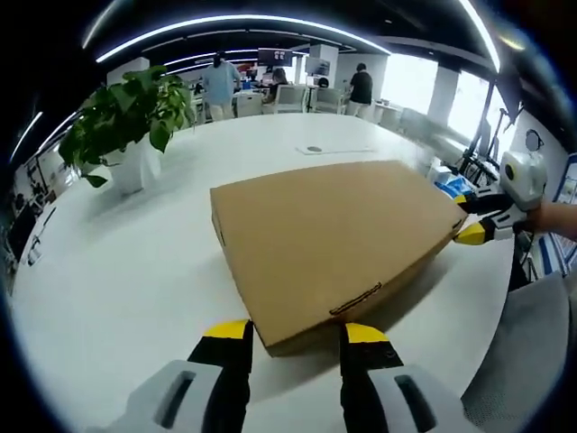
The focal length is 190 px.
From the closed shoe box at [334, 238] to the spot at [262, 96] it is 3077 mm.
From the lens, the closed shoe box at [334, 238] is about 130 mm away.
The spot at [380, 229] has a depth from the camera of 140 mm.
